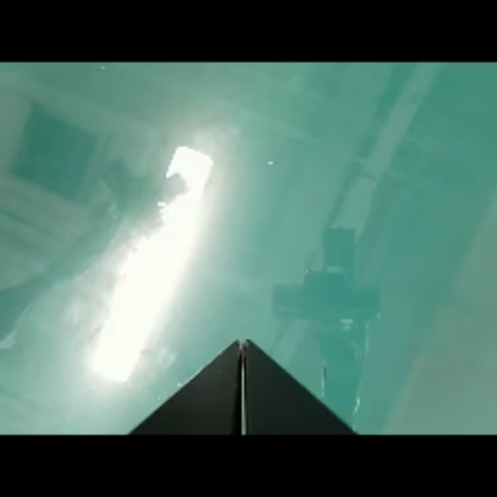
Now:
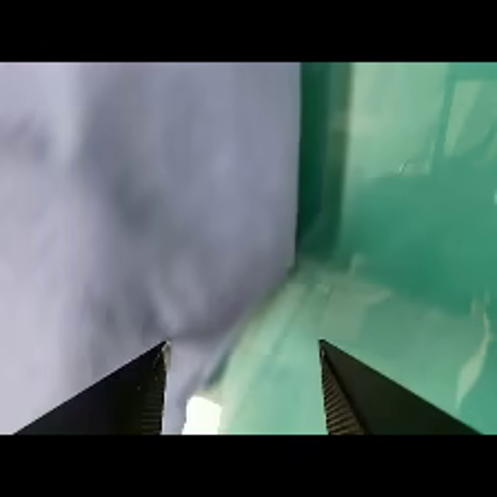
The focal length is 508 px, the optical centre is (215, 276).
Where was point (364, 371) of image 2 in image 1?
on the gripper
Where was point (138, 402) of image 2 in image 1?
on the gripper
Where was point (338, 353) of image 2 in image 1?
on the gripper
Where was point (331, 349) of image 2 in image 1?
on the gripper
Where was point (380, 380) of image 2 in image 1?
on the gripper
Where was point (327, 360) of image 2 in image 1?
on the gripper
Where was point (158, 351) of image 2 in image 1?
on the gripper
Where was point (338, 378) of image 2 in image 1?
on the gripper
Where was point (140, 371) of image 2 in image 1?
on the gripper
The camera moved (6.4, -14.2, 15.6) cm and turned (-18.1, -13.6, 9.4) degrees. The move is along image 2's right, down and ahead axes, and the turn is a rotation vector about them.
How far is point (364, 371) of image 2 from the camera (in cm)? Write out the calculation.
Match in image 1: it moves with the camera, so can't triangulate
Depth by eye ≈ 14.0 cm
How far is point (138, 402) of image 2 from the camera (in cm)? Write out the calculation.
Match in image 1: it moves with the camera, so can't triangulate
Depth by eye ≈ 13.1 cm
